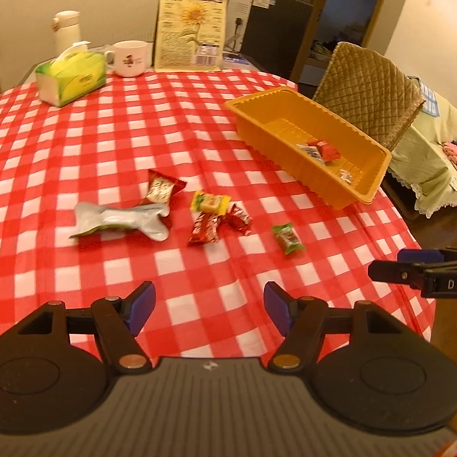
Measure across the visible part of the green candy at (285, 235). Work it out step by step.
Physical span ≈ 3.7 cm
Opposite edges: (280, 225), (294, 251)
Apparent span = √((294 − 280)² + (251 − 225)²) = 30 px
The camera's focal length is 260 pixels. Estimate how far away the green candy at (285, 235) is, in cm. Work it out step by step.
Distance = focal length × physical span ÷ apparent span = 260 × 3.7 ÷ 30 = 32.1 cm
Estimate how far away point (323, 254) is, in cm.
32.0
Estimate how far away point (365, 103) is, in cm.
78.1
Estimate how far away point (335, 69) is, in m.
0.843
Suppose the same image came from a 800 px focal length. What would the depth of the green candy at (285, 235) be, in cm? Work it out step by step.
Distance = focal length × physical span ÷ apparent span = 800 × 3.7 ÷ 30 = 98.7 cm
